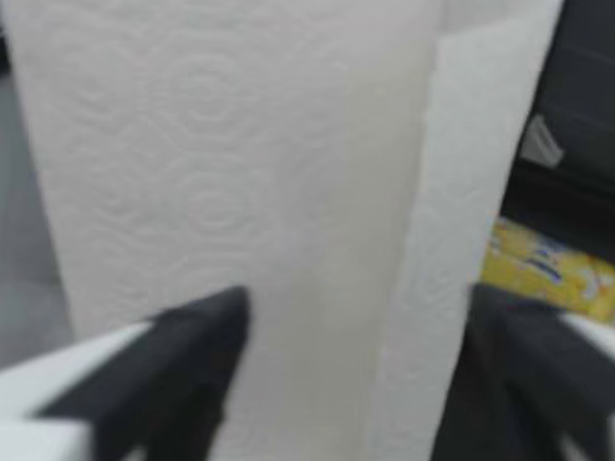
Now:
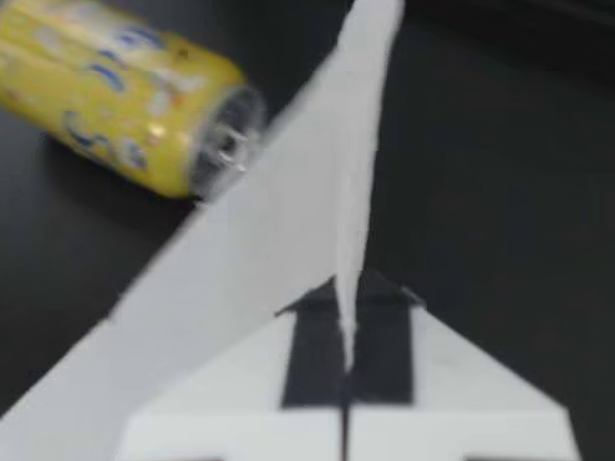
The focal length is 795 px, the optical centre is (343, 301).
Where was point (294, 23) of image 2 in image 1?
[581, 247]
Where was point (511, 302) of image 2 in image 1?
out of view
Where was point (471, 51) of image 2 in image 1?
out of view
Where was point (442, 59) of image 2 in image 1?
out of view
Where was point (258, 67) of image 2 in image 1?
hidden
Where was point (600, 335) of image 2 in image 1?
out of view
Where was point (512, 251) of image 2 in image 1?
out of view
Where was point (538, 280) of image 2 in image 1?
out of view
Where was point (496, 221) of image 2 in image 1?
out of view
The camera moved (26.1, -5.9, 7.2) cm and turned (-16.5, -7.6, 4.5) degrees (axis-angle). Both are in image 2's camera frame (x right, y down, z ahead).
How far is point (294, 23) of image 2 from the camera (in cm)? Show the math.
Match in image 1: (581, 247)
Lens distortion: small
Corrected for the turn = (581, 247) rotated by (16.5, 7.6, -4.5) degrees = (708, -30)
Parallax in x = 708 − 294 = 414 px
Pixels from centre = 708 − 343 = 365 px
Depth = (focal length × move right − pixels from centre × move ahead) / parallax = (795 × 26.1 − 365 × 7.2) / 414 = (20749.5 − 2628) / 414 = 18121.5 / 414 = 43.8 cm
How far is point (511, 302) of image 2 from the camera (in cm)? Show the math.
Match in image 1: out of view, so can't triangulate
Depth by eye ≈ 33.5 cm
